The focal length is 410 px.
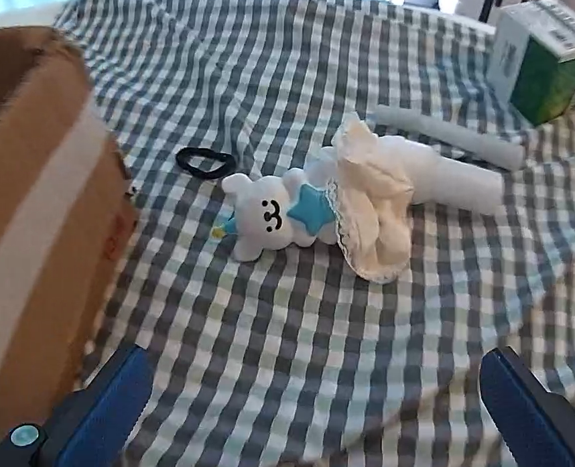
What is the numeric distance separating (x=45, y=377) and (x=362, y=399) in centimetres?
16.5

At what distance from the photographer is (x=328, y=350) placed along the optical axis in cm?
23.3

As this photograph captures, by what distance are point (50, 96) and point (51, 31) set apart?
3.9 centimetres

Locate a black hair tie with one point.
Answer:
(206, 161)

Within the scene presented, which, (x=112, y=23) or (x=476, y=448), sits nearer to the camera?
(x=476, y=448)

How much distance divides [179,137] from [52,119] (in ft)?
0.525

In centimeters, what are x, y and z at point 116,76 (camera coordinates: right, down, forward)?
(-16.5, -14.8, 34.9)

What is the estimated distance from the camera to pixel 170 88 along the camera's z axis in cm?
34.1

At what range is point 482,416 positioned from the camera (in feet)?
0.657

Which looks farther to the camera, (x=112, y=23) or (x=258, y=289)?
(x=112, y=23)

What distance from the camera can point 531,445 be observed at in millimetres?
72

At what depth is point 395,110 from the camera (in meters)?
0.312

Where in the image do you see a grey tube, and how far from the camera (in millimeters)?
(449, 136), 301 millimeters

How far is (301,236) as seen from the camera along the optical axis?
0.245 meters

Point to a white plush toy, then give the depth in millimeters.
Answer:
(278,213), 240 millimeters

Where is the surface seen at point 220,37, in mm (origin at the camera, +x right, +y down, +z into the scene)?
(-68, -191, 370)

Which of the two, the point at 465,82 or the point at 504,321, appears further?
the point at 465,82

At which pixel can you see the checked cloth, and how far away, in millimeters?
(332, 377), 222 millimeters

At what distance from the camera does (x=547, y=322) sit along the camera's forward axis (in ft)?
0.755

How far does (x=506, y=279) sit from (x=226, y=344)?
7.29 inches

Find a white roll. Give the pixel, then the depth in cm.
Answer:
(456, 175), 26.4 cm

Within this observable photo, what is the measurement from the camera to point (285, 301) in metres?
0.246
